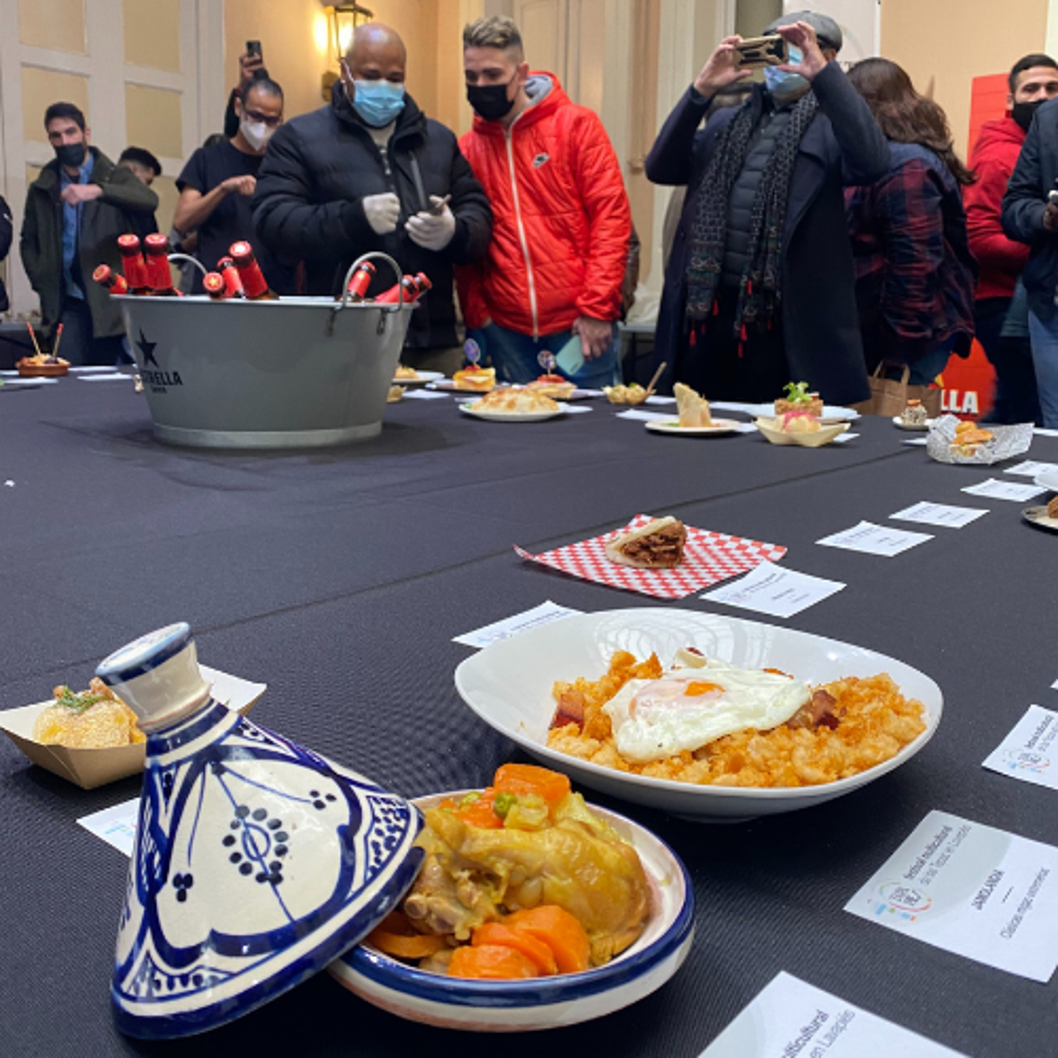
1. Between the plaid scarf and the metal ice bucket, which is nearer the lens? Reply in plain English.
Should be the metal ice bucket.
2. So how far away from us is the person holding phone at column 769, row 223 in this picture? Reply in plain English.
Roughly 3.54 m from the viewpoint.
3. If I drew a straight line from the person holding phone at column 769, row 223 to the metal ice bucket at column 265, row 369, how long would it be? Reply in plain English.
The distance is about 1.42 m.
